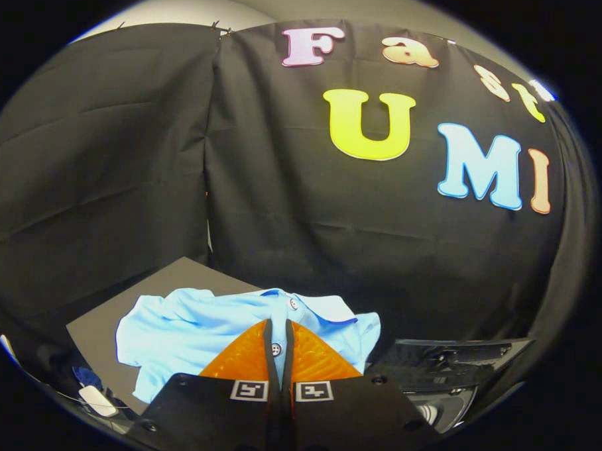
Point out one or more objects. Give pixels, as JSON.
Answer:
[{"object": "washing machine", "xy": [451, 367]}, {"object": "dark table", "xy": [102, 324]}, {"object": "light blue polo shirt", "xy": [172, 331]}]

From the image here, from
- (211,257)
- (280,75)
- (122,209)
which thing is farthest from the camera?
(211,257)

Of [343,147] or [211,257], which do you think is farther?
[211,257]

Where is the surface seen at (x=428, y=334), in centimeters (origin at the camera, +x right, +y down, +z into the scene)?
(61.9, 56.8, 76.6)

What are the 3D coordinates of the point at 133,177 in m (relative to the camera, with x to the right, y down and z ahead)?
(-0.555, -0.200, 0.552)

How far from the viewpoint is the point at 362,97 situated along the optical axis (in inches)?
25.32

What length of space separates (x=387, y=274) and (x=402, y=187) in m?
0.38

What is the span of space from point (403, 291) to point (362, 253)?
0.835 feet

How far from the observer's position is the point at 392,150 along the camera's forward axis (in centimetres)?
67.0

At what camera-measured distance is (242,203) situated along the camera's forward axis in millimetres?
865

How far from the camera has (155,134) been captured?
1.883ft

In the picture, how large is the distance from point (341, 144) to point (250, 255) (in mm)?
645

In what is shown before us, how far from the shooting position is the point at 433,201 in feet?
2.13

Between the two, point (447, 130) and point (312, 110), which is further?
point (312, 110)

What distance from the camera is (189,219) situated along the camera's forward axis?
78.8 cm

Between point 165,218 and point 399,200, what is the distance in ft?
2.78

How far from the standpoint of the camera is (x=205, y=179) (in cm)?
81.1

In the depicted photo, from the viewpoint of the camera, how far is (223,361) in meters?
0.08
